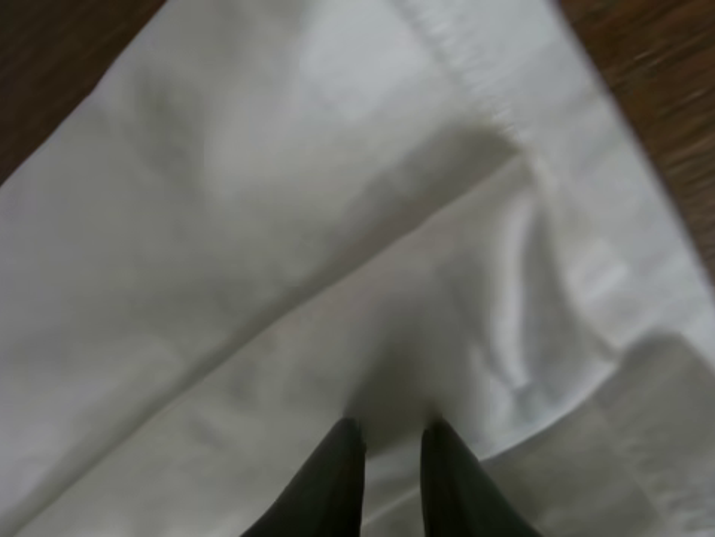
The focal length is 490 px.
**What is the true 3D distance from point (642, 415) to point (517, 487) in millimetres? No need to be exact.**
30

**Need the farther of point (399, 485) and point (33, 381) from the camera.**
point (33, 381)

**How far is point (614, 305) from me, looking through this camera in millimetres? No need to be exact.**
90

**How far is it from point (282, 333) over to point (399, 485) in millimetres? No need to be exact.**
43

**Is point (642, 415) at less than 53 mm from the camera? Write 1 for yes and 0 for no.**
0

